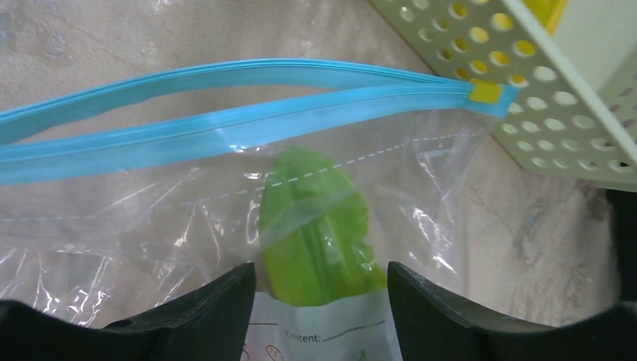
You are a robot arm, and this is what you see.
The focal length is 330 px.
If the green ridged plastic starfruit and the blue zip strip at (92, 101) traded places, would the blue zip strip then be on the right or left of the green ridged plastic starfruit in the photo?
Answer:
right
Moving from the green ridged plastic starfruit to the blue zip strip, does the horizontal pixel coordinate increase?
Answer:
no
